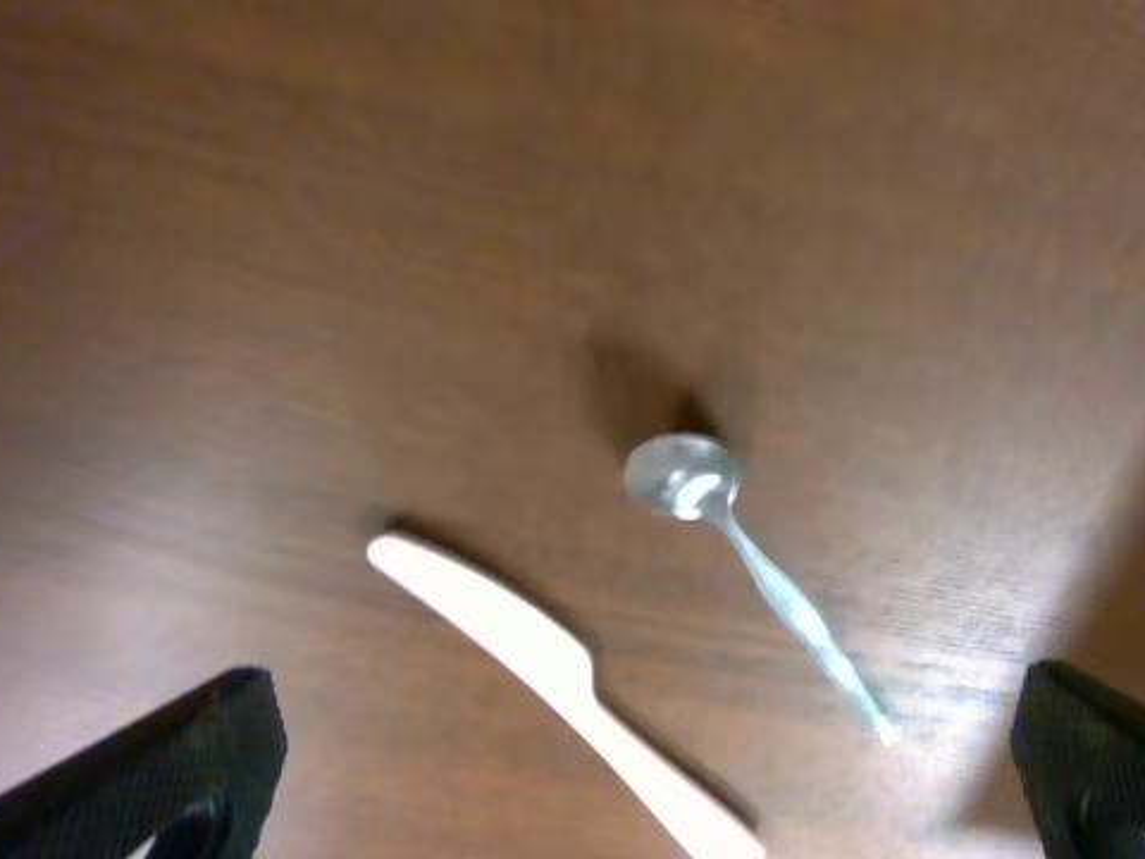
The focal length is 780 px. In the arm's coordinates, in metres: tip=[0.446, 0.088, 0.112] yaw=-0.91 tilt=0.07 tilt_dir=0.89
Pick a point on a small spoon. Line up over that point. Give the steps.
Small spoon: pixel (681, 466)
Spot straight below the gripper: (661, 392)
Offset right in the image ≈ 0.006 m
Offset up in the image ≈ -0.020 m
Image right, in the arm's axes = (cos(yaw), sin(yaw)) = (cos(-0.91), sin(-0.91)) = (0.614, -0.790)
Image up, in the arm's axes = (-sin(yaw), cos(yaw)) = (0.790, 0.614)
Move = offset right * image right + offset up * image up = 0.006 * (0.614, -0.790) + (-0.020) * (0.790, 0.614) = (-0.012, -0.017) m
Target = tip + move = (0.446, 0.088) + (-0.012, -0.017) = (0.434, 0.071) m
Distance to move = sqrt((-0.012)^2 + (-0.017)^2) = 0.021 m
Lined up to begin with (within 0.02 m)? 0.021 >= 0.02, so no
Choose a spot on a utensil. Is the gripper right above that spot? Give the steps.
Utensil: pixel (485, 609)
Spot straight below the gripper: (661, 392)
Offset right in the image ≈ -0.052 m
Offset up in the image ≈ -0.069 m
Image right, in the arm's axes = (cos(yaw), sin(yaw)) = (cos(-0.91), sin(-0.91)) = (0.614, -0.790)
Image up, in the arm's axes = (-sin(yaw), cos(yaw)) = (0.790, 0.614)
Move = offset right * image right + offset up * image up = -0.052 * (0.614, -0.790) + (-0.069) * (0.790, 0.614) = (-0.086, -0.001) m
Target = tip + move = (0.446, 0.088) + (-0.086, -0.001) = (0.360, 0.087) m
Distance to move = sqrt((-0.086)^2 + (-0.001)^2) = 0.086 m
Lined up (within 0.02 m)? 0.086 >= 0.02, so no
